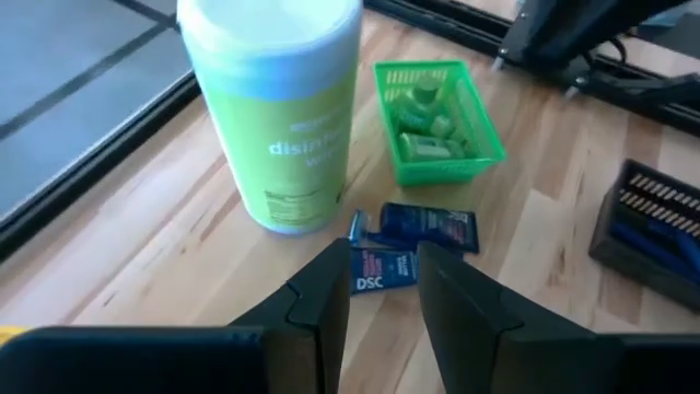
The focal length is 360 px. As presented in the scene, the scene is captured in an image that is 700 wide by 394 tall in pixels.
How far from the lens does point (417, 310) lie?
326 mm

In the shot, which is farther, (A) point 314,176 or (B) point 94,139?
(B) point 94,139

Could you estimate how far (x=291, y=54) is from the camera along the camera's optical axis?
0.596 feet

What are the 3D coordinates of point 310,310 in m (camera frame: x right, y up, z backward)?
(-0.008, -0.020, -0.064)

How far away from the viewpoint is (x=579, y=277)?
353 mm

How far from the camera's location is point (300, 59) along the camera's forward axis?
185mm

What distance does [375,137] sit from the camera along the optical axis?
431 mm

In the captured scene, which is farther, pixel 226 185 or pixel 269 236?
pixel 226 185

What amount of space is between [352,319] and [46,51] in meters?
2.214

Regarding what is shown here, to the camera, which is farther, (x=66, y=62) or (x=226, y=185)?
(x=66, y=62)

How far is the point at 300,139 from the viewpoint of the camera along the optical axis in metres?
0.231

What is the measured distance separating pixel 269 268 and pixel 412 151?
180 mm

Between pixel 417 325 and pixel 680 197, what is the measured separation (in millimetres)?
305

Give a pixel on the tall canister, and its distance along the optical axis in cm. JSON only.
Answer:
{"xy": [273, 120], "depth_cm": 21.3}

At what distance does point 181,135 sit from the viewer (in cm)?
41.2

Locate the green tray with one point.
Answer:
[439,120]

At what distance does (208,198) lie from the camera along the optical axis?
1.218 feet

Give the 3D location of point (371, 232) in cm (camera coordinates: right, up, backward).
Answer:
(1.9, -3.3, -35.8)

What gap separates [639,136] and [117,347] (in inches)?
23.39
